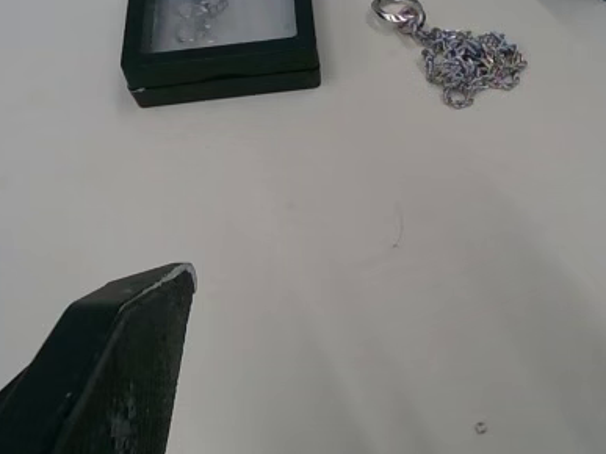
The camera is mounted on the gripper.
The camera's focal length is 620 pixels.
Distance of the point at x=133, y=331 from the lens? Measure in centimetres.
7.7
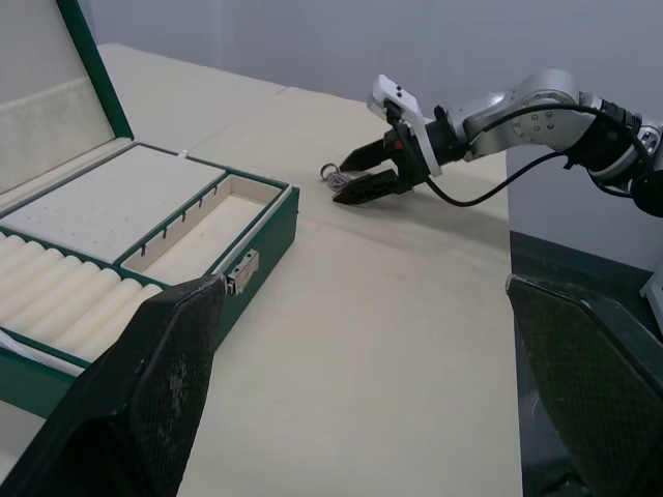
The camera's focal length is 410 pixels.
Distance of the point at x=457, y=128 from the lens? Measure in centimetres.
37.6
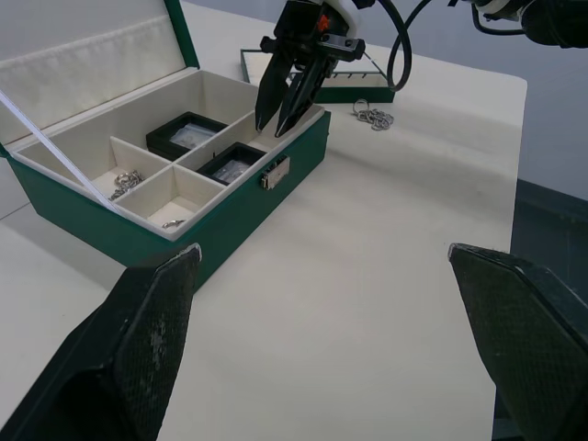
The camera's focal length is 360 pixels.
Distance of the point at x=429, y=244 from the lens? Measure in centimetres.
31.7
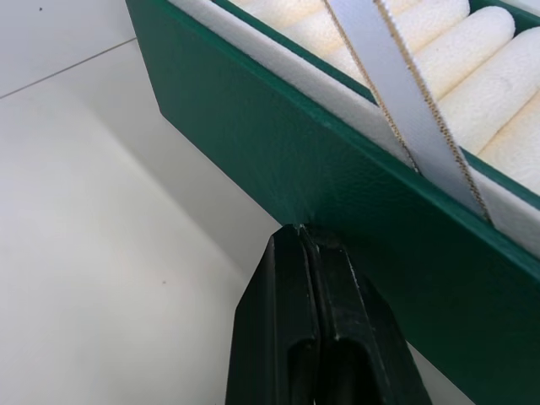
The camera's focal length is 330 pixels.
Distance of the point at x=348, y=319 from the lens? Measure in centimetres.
5.8
